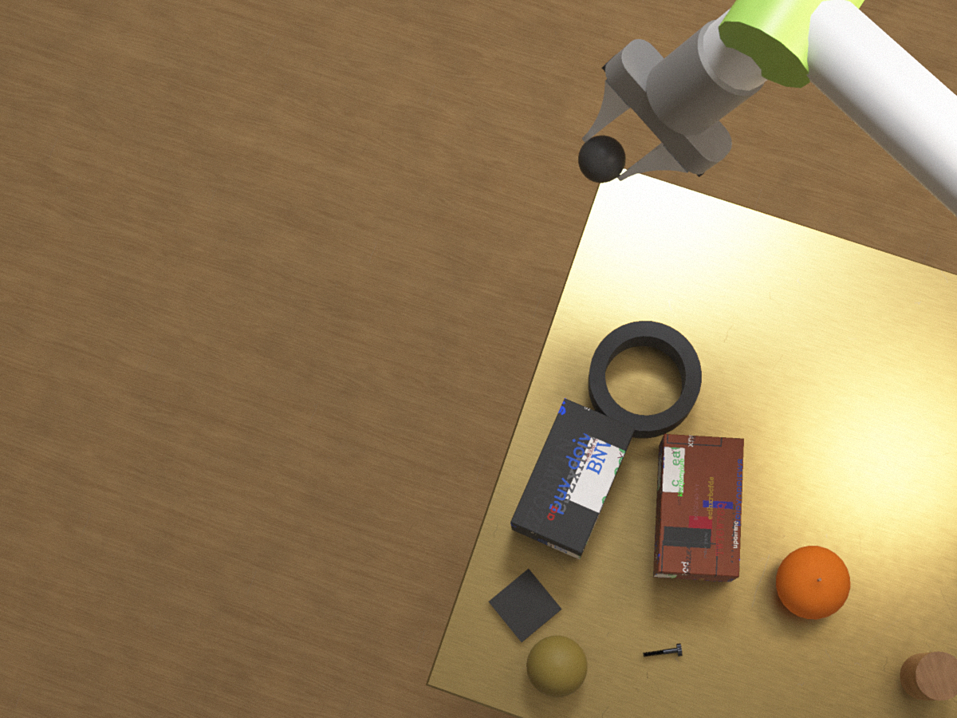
How far back from the lens is the spot at pixel 841,588? Don't use digits.
Answer: One hundred fifty-seven centimetres.
From where this photo was taken, how far away is the cylinder @ 930,676? Don't use digits.
Answer: One hundred fifty-four centimetres.
What's the depth to the box @ 572,478? Don't use digits.
Answer: One hundred fifty-eight centimetres.
is the camera less than 48 centimetres away from the spot at pixel 940,120
Yes or no?
Answer: No.
Along the viewing direction, how far away is the spot at pixel 676,36? Don't use digits.
Answer: Two hundred seventy-one centimetres.
